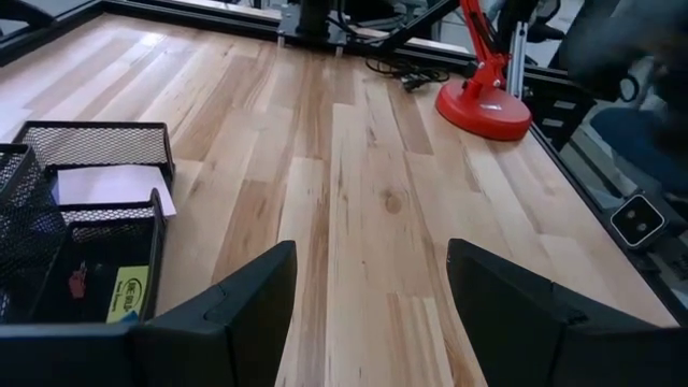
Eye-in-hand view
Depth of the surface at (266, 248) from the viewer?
About 29.2 cm
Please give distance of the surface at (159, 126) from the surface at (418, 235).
About 25.5 cm
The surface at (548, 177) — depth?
About 45.4 cm
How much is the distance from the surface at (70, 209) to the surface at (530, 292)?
About 27.6 cm
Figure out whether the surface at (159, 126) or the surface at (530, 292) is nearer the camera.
The surface at (530, 292)
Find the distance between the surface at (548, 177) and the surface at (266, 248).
About 37.7 cm
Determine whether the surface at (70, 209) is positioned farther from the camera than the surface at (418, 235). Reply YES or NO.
NO
